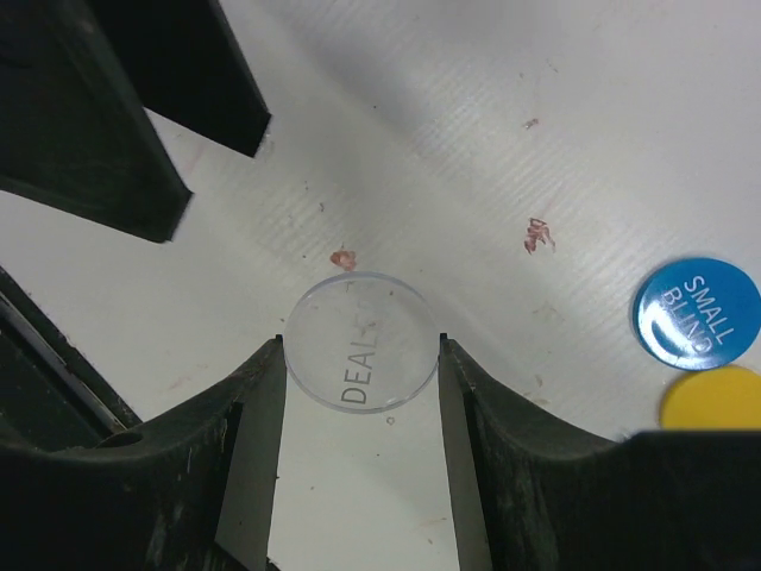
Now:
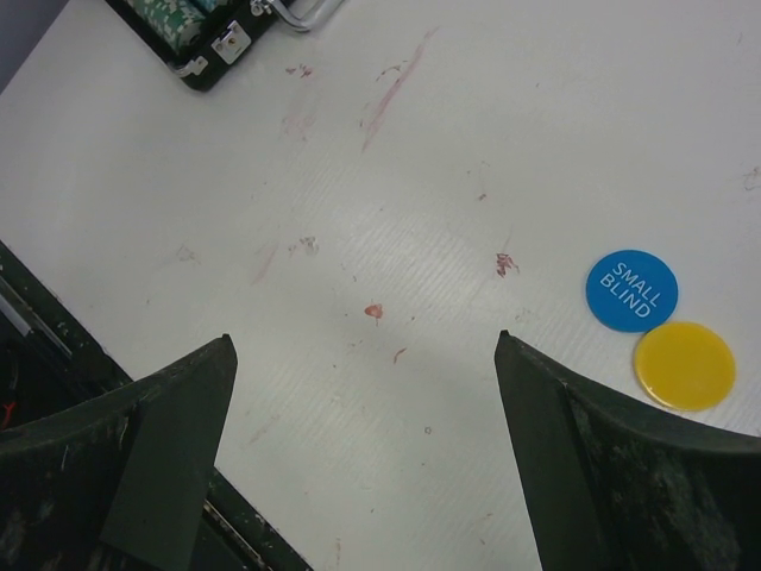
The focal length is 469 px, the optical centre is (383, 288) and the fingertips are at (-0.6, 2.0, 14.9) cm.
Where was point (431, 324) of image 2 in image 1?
[417, 294]
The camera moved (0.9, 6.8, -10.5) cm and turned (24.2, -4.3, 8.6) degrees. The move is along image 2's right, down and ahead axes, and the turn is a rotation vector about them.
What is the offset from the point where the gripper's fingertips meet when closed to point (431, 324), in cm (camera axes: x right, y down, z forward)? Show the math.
Match in image 1: (417, 294)
Lens distortion: small
Corrected for the turn = (417, 294) rotated by (-24.2, 4.3, -8.6) degrees = (475, 497)
Shift in y = 497 - 324 = 173 px
Pixels from centre = 497 - 288 = 209 px
Depth = (focal length × move down - pixels from centre × move ahead) / shift = (469 × 6.8 - 209 × (-10.5)) / 173 = (3189.2 - (-2194.5)) / 173 = 5383.7 / 173 = 31.1 cm
Right of the camera = (x - centre x) × depth / focal length = (431 - 383) × 31.1 / 469 = 3.2 cm
Down from the camera = (y - centre y) × depth / focal length = (324 - 288) × 31.1 / 469 = 2.4 cm
From the fingertips = (right, down, depth) - fingertips = (3.2, 2.4, 31.1) - (-0.6, 2.0, 14.9) = (3.8, 0.4, 16.2) cm
Between the fingers? no
